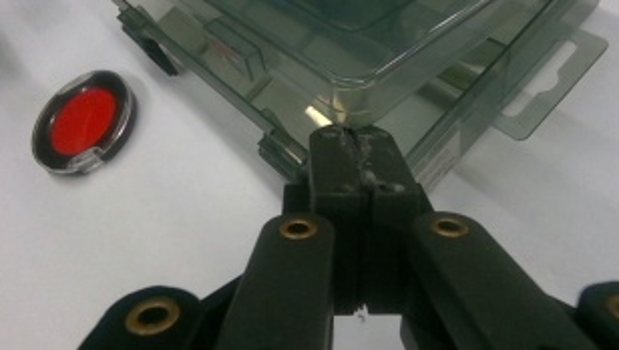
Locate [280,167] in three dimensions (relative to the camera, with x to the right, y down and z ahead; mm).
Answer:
(-10, -2, 150)

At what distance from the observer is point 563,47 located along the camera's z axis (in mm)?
133

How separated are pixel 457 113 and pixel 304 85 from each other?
0.05 m

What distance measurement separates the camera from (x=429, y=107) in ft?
0.57

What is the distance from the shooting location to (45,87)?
0.873ft

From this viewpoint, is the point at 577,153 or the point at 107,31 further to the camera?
the point at 107,31

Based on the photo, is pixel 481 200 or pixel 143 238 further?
pixel 143 238

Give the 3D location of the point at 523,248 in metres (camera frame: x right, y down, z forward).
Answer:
(0.071, 0.024, 0.144)

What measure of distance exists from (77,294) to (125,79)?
0.387 ft

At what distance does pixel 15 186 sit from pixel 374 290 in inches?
9.06

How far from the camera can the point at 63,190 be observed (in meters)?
0.22

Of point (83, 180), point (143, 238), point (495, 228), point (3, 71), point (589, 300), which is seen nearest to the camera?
point (589, 300)

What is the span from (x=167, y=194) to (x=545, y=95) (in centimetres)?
15.6

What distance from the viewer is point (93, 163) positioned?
21.6 centimetres

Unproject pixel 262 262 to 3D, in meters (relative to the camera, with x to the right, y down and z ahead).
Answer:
(-0.007, 0.014, 0.069)

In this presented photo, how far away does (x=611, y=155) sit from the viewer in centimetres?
14.7

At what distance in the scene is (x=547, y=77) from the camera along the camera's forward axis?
133 millimetres

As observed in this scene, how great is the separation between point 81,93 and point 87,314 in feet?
0.40

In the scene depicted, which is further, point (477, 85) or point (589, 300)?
point (477, 85)

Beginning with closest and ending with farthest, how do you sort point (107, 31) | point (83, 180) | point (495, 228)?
point (495, 228) < point (83, 180) < point (107, 31)

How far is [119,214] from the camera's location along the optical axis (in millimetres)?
205

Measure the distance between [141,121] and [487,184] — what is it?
6.66 inches

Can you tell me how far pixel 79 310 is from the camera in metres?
0.19
